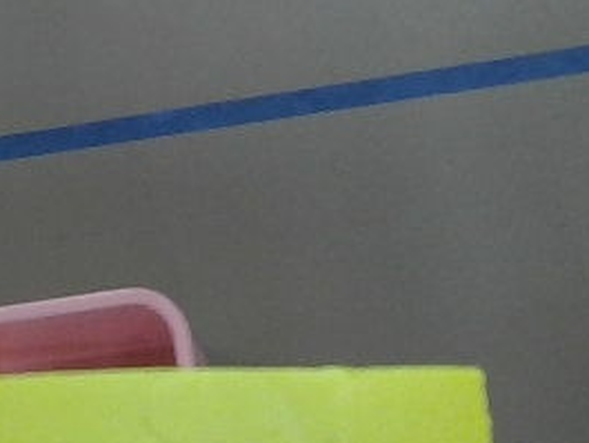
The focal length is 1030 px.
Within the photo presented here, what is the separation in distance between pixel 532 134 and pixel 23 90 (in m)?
0.190

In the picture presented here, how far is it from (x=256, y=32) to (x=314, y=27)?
0.022 metres

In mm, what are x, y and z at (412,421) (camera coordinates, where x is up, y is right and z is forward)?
(-29, 17, 161)

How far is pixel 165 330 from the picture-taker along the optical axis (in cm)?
30.8

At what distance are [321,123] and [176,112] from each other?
0.178 feet

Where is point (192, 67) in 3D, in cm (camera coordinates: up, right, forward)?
(5.8, -3.8, 38.8)

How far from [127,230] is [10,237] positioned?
46 mm

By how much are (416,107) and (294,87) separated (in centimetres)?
4.5

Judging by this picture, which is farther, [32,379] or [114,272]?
[114,272]

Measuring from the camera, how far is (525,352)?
369 mm

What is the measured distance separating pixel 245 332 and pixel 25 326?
0.343 ft

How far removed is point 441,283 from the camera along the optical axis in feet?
1.225

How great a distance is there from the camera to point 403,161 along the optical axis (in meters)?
0.380

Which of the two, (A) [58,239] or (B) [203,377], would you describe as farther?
(A) [58,239]

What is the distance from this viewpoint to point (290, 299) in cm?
37.5

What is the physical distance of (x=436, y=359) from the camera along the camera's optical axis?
1.214 feet

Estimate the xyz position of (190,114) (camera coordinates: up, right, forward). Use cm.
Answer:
(4.0, -3.9, 38.6)

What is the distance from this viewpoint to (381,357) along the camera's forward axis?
0.371m

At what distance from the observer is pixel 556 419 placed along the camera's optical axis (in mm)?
366

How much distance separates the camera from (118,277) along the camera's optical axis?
0.378 m
